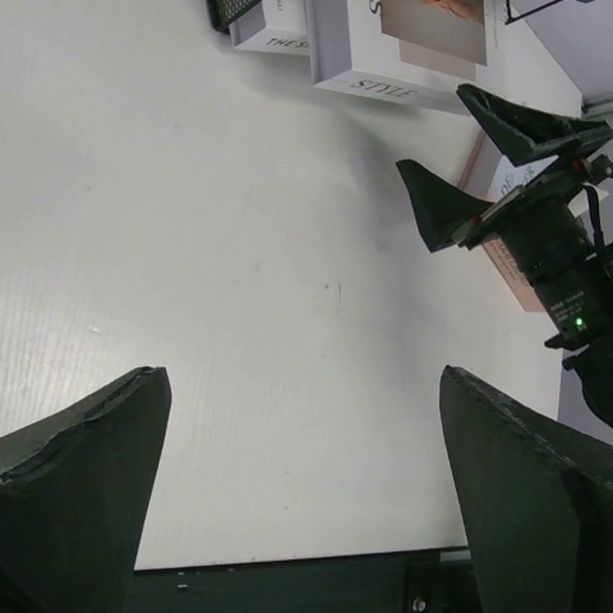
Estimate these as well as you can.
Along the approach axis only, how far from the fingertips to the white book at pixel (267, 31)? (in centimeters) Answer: 32.2 centimeters
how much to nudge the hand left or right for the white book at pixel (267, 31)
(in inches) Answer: Left 0.9 inches
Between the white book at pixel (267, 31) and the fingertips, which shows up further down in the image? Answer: The fingertips
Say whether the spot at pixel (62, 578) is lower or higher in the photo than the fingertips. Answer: Lower
